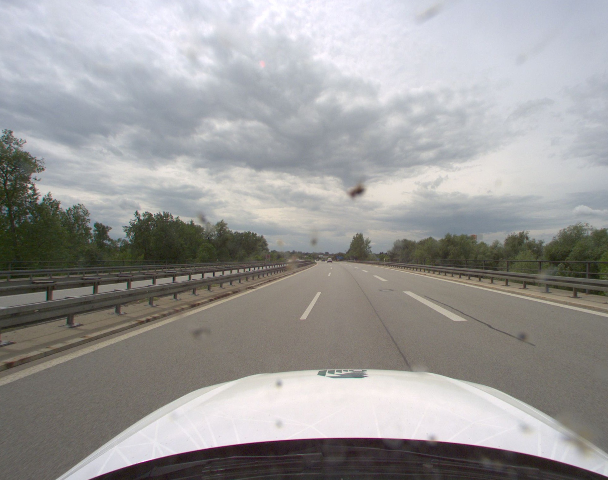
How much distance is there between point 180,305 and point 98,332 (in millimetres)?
3441

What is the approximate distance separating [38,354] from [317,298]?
785 cm

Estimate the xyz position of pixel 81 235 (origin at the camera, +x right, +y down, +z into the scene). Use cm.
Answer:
(-4446, -76, 6708)

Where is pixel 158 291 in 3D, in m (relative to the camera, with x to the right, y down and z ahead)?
(-4.17, 1.53, 9.32)

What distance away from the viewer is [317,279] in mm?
21850

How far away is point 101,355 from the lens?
5.33 metres

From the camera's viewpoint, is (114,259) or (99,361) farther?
(114,259)

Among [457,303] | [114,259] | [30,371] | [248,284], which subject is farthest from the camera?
[114,259]

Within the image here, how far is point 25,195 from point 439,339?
196 ft

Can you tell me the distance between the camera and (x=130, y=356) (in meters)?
5.13

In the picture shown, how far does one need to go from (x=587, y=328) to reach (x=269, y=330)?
639 centimetres

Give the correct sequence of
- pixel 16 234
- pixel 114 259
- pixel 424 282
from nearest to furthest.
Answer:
1. pixel 424 282
2. pixel 16 234
3. pixel 114 259

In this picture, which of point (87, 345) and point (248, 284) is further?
point (248, 284)

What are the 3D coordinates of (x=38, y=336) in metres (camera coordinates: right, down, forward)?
(-4.86, 1.80, 6.13)

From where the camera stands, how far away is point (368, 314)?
7.83 m

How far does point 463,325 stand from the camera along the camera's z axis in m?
6.05

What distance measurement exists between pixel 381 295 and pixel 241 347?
24.7 ft

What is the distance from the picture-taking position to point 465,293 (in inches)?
429

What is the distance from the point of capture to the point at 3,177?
4462cm

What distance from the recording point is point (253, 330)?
260 inches

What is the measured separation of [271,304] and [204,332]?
390 centimetres

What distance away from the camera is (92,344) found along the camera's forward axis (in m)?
6.05
